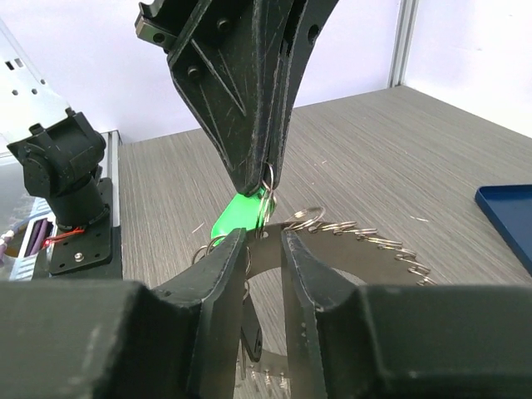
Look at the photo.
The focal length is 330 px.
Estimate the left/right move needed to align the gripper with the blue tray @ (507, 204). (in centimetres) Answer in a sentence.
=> Centering the tool tip on the blue tray @ (507, 204) calls for a sideways translation of 32.6 centimetres to the right.
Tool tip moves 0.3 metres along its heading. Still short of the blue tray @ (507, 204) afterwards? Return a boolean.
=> false
